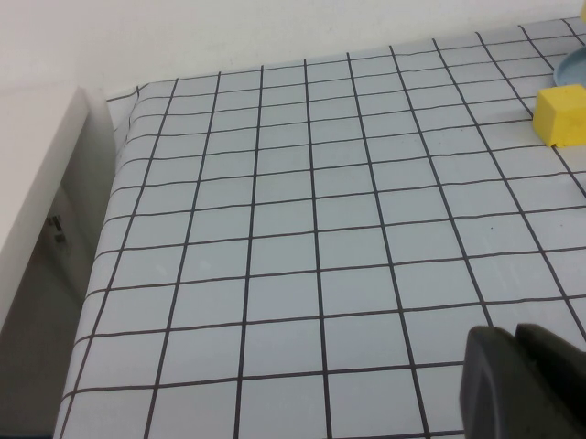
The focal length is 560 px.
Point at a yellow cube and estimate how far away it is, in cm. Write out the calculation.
Position in the image: (560, 110)
Endpoints: (559, 87), (559, 146)
Apparent size = 146 - 87 = 59 px
True size ≈ 4.7 cm
Depth = focal length · true size / apparent size = 560 · 4.7 / 59 = 44.6 cm
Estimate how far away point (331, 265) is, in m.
0.366
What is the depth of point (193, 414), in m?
0.295
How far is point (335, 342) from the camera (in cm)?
32.0
